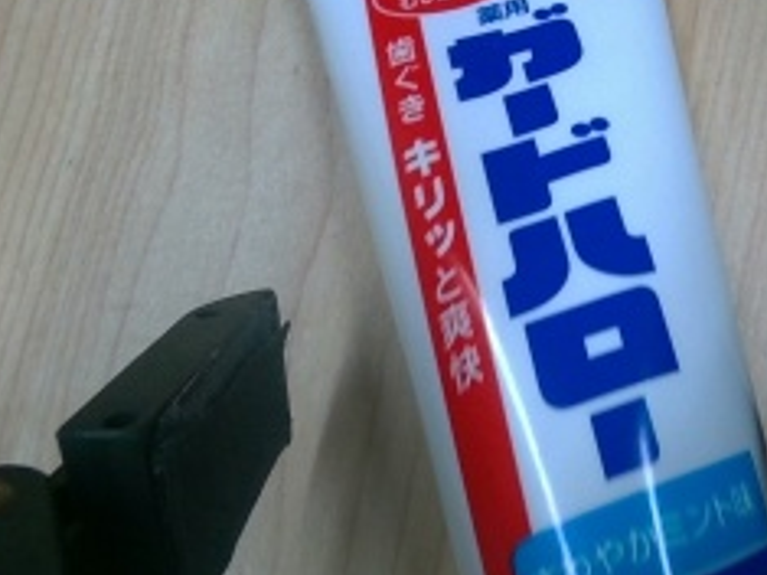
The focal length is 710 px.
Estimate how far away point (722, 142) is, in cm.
12.3
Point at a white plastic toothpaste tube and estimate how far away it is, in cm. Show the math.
Pixel: (566, 344)
Endpoints: (415, 379), (726, 306)
Size in pixels = sqrt((726 - 415)^2 + (379 - 306)^2) = 319 px
True size ≈ 4.1 cm
Distance = focal length * true size / size in pixels = 710 * 4.1 / 319 = 9.1 cm
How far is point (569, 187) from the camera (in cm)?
9.5
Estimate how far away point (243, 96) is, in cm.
12.4
